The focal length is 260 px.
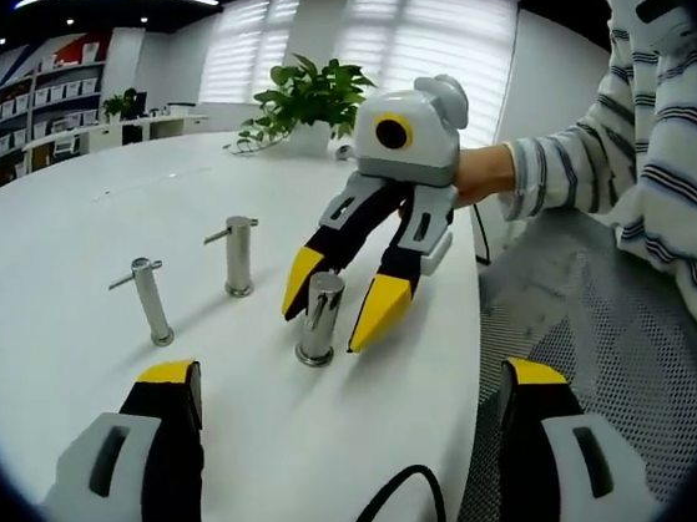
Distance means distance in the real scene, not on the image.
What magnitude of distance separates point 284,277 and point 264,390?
124 millimetres

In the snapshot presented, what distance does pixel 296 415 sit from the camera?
134mm

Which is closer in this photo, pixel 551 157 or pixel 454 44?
pixel 551 157

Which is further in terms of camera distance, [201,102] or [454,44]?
[201,102]

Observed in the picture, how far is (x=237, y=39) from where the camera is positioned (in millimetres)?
2490

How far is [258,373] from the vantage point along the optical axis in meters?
0.154

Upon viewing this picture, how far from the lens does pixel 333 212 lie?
194 millimetres

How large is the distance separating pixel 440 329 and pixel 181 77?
525.5 centimetres

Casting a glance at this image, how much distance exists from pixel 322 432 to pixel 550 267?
0.280m

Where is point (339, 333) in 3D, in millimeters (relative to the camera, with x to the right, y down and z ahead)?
(-7, 57, 203)

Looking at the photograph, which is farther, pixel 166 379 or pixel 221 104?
pixel 221 104

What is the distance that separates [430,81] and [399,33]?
268.1cm

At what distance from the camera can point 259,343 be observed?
0.175 meters

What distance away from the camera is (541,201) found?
219 millimetres

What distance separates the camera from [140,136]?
2592 mm

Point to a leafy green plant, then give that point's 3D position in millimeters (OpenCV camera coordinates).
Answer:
(309,94), at (-120, -517, 696)

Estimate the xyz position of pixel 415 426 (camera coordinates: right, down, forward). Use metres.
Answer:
(0.043, 0.106, 0.141)

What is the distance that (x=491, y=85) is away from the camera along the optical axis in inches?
67.58
